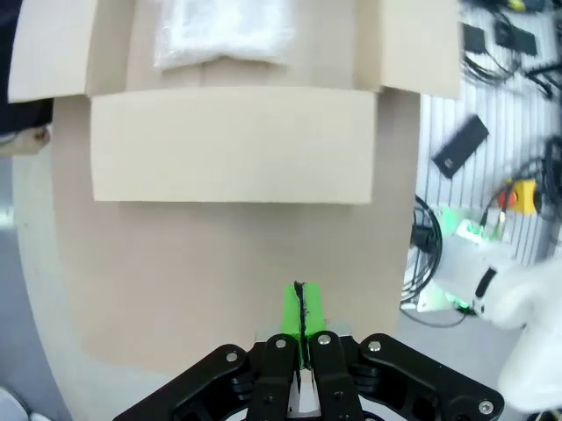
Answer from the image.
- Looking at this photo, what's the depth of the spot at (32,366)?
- About 1.545 metres.
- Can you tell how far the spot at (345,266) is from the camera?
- About 0.475 metres.
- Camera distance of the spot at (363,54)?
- About 0.373 metres.
